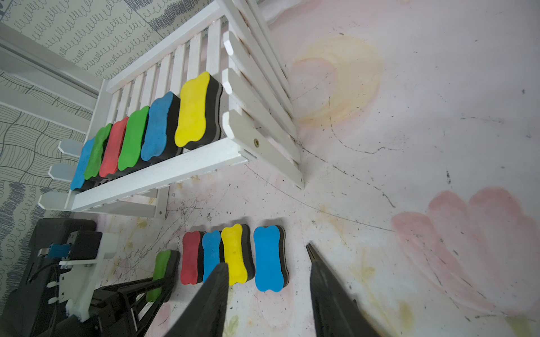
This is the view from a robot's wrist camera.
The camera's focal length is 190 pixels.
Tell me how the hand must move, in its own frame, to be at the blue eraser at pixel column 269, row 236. right by 0.1 cm, down by 9.9 cm, forward by 11.8 cm
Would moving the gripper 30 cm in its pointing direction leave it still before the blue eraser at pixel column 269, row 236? no
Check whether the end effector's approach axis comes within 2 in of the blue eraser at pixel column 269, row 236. no
